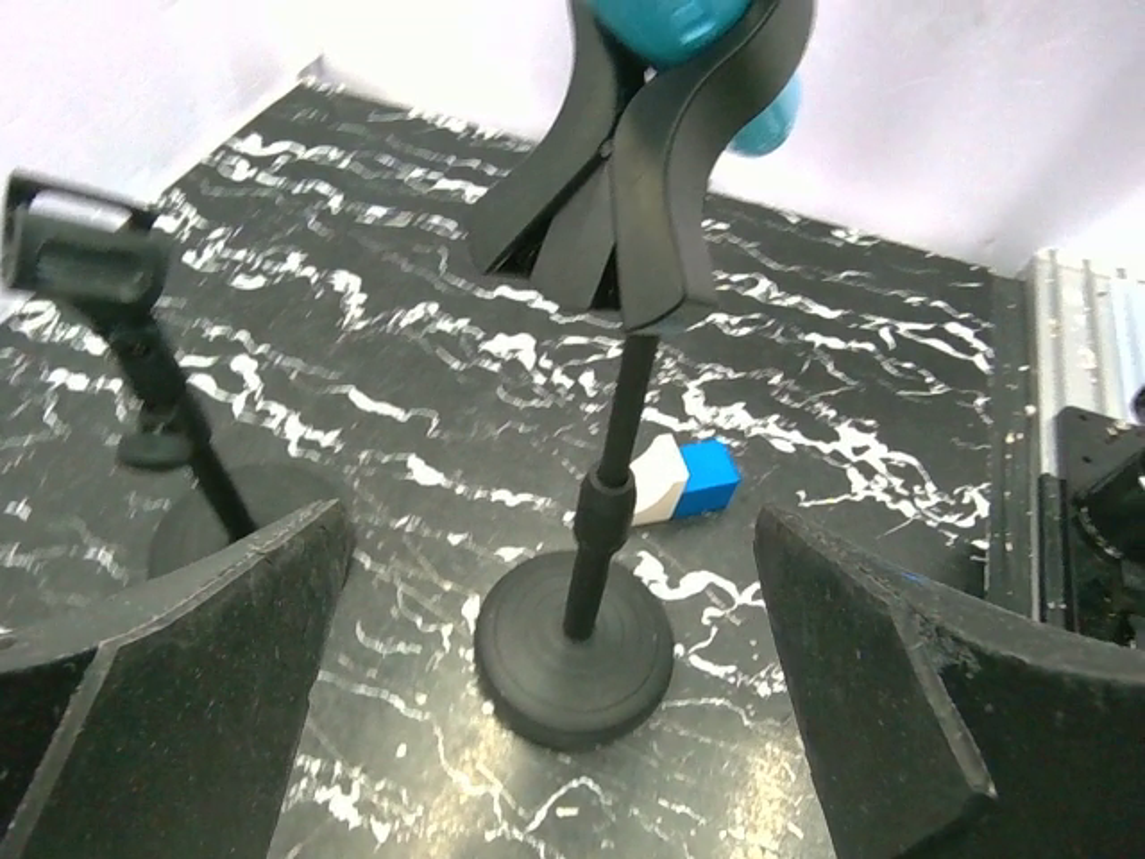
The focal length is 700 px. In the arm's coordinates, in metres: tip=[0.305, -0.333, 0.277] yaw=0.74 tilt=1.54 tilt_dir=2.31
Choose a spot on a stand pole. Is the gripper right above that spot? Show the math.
Stand pole: pixel (614, 469)
Spot straight below the gripper: (525, 786)
Error right in the picture ≈ 0.028 m
Error up in the picture ≈ 0.078 m
Picture right, in the arm's axes = (cos(yaw), sin(yaw)) = (cos(0.74), sin(0.74)) = (0.738, 0.674)
Picture up, in the arm's axes = (-sin(yaw), cos(yaw)) = (-0.674, 0.738)
Move = error right × picture right + error up × picture up = 0.028 × (0.738, 0.674) + 0.078 × (-0.674, 0.738) = (-0.032, 0.076) m
New position = tip + move = (0.305, -0.333) + (-0.032, 0.076) = (0.273, -0.257) m
Distance to move = √((-0.032)² + 0.076²) = 0.082 m
Lined up (within 0.02 m)? 0.082 ≥ 0.02, so no
